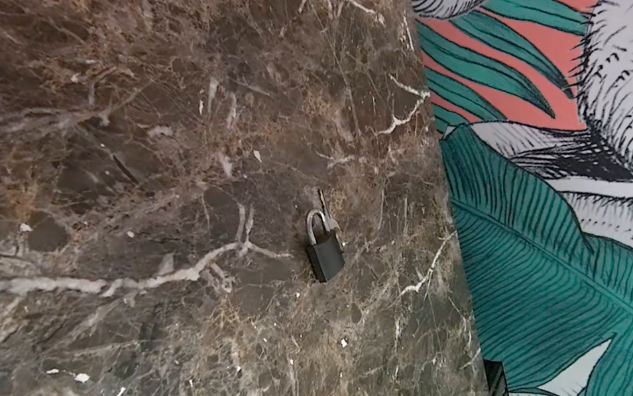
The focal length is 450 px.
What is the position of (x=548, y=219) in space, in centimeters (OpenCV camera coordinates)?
(32.7, 3.1, 61.7)

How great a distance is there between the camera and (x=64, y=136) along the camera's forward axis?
213mm

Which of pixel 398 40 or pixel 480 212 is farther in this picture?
pixel 480 212

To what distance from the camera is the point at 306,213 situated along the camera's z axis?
0.35m

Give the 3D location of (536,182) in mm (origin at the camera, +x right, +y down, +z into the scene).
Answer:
(308, -18, 618)

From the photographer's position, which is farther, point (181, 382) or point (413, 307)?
point (413, 307)

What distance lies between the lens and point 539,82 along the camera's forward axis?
23.56 inches

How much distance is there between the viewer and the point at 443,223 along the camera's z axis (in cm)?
57.7

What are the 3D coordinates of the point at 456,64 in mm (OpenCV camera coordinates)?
(200, -171, 656)

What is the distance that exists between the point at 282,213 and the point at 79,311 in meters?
0.15

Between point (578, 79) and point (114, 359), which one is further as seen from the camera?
point (578, 79)

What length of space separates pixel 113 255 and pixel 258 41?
0.18 metres

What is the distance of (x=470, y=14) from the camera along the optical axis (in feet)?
2.08

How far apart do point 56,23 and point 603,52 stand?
0.58 m

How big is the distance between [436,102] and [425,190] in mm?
188

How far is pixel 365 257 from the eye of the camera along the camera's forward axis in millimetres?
406

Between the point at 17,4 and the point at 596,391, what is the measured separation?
0.76 m

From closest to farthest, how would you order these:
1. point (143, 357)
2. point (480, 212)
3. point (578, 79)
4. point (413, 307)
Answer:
point (143, 357)
point (413, 307)
point (578, 79)
point (480, 212)

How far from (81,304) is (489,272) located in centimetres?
60.8

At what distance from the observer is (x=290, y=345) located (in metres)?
0.30

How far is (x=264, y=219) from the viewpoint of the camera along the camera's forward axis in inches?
12.11

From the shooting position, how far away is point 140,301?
0.22 meters

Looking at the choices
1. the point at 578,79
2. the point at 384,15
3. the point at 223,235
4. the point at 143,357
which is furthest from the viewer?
the point at 578,79
